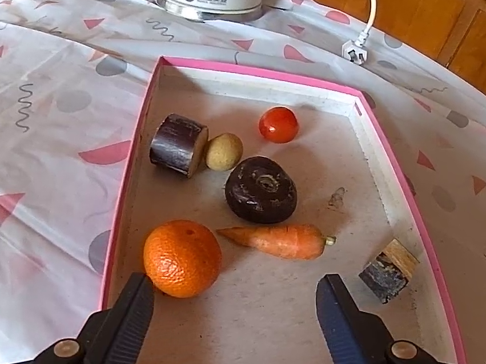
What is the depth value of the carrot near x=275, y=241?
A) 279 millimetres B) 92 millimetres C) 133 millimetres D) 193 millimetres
D

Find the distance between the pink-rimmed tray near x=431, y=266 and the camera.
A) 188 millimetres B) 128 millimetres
A

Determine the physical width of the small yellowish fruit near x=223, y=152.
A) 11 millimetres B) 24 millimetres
B

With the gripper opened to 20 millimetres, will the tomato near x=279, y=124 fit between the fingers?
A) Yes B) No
B

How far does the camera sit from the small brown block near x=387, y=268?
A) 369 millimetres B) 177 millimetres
B

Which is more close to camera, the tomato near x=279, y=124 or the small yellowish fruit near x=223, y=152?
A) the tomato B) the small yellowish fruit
B

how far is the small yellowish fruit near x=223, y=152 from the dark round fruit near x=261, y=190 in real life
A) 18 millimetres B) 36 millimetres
B

